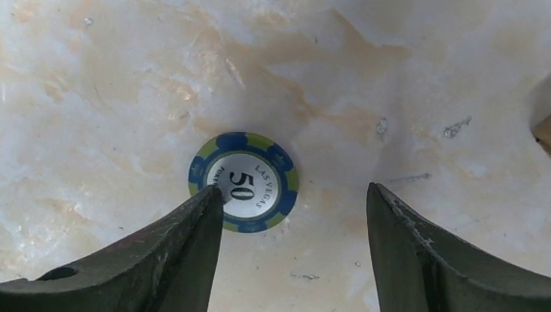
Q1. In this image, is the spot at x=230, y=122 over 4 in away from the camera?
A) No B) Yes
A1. B

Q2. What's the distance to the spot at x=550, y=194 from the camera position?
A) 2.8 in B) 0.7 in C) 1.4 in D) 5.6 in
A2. D

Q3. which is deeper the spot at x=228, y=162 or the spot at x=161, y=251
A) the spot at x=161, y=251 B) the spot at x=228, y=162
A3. B

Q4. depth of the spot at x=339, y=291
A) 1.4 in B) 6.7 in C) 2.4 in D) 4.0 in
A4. B

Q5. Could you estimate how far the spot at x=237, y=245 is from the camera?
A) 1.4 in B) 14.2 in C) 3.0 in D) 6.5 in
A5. D

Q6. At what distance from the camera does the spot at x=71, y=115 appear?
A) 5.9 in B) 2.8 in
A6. A

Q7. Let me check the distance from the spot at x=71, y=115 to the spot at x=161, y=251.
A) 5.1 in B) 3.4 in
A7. B

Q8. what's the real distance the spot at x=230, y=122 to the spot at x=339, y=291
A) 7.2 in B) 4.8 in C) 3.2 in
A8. C

